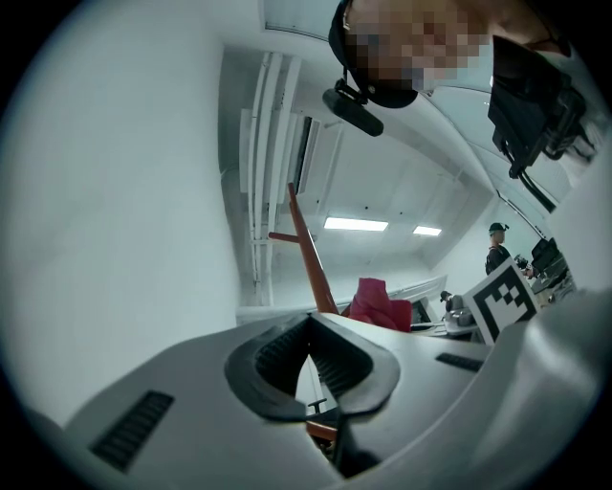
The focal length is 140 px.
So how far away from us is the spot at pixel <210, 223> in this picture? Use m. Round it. approximately 0.97 metres
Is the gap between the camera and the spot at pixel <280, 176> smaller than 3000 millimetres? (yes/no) yes
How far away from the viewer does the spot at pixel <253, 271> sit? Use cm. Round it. approximately 211 centimetres
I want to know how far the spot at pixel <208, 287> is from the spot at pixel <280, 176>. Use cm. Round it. approximately 119 centimetres
